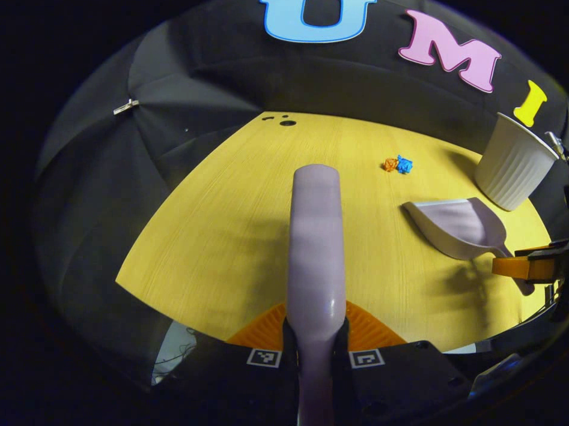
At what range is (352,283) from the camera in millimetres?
226

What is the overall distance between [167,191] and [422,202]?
753 mm

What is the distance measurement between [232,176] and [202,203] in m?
0.093

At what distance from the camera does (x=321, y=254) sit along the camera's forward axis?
11.5cm

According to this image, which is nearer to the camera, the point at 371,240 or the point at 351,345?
the point at 351,345

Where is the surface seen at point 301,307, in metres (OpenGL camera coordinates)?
(0.008, -0.063, -0.100)

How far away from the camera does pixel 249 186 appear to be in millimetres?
366

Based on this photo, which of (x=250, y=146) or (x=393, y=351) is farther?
(x=250, y=146)

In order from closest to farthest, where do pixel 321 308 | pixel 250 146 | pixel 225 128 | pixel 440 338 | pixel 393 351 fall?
pixel 393 351 → pixel 321 308 → pixel 440 338 → pixel 250 146 → pixel 225 128

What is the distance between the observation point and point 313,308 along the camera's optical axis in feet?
0.323

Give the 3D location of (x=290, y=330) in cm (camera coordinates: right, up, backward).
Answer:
(0.1, -7.9, -9.5)

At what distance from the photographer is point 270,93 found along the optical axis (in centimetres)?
58.5

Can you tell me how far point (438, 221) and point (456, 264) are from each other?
0.102 metres

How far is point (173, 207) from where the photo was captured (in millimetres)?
341

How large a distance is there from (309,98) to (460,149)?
25.68 inches

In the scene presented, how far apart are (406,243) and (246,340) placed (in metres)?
0.276

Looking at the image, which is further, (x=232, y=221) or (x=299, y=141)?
(x=299, y=141)

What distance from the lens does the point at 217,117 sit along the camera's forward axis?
2.047 ft

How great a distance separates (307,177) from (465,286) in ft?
1.028

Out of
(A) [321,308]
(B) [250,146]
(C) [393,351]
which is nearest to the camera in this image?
(C) [393,351]

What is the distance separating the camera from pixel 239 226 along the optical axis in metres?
0.301

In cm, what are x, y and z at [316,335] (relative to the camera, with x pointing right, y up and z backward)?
(1.6, -8.1, -9.0)

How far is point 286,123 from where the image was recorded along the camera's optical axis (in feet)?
1.942
